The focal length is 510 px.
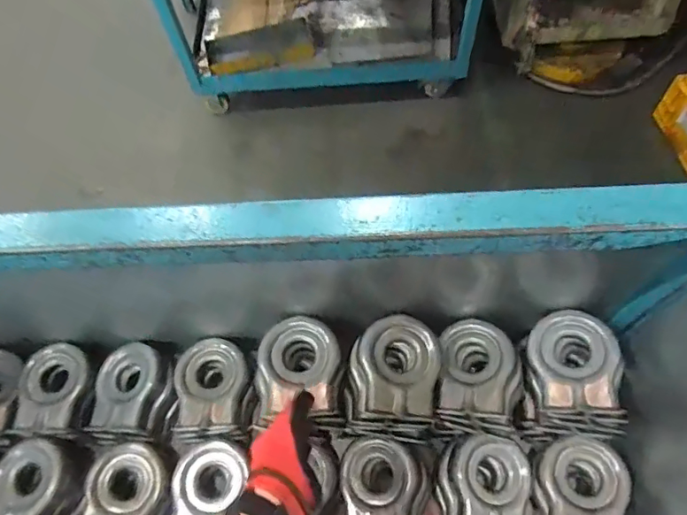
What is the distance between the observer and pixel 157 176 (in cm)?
209.1

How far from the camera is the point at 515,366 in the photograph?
0.619m

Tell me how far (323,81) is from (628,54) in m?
1.027

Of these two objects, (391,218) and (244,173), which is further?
(244,173)

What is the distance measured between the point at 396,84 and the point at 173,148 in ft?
3.014

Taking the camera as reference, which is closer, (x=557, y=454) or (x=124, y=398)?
(x=557, y=454)

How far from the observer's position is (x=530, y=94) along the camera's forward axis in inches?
72.35

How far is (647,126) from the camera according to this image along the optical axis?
5.882 ft

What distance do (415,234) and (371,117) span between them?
1625 mm

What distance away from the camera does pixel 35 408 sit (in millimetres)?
677

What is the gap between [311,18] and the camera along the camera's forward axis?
1709 millimetres

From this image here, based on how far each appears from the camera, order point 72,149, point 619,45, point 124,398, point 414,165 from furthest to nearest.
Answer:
point 414,165, point 619,45, point 72,149, point 124,398

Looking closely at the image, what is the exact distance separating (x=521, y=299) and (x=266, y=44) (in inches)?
54.58

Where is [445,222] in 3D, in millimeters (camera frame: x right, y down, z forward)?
(81, -28, 402)

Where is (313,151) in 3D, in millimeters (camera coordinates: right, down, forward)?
(-120, -428, 2056)

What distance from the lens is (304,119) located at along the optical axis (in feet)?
6.395

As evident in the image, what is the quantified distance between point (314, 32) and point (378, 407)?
150.1 cm

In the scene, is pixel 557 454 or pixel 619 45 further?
pixel 619 45

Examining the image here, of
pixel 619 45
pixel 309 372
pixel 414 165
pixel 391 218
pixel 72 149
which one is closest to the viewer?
pixel 391 218

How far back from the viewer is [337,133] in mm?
2000

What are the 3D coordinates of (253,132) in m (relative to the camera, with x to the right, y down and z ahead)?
(-0.347, -0.483, 1.962)

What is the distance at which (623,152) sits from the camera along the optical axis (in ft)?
6.103

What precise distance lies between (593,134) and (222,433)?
175.1 centimetres
